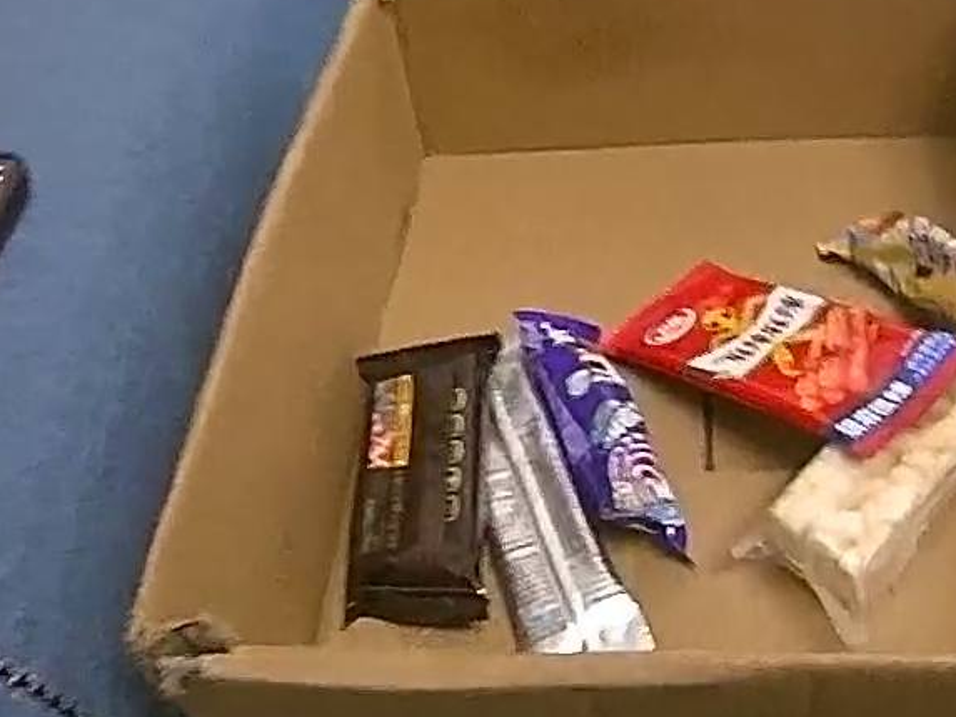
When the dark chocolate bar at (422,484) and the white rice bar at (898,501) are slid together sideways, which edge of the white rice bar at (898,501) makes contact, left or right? left
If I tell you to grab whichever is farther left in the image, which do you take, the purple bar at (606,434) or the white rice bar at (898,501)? the purple bar
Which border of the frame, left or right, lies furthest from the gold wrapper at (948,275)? left
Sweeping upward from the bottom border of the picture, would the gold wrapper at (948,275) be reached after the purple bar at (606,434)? yes
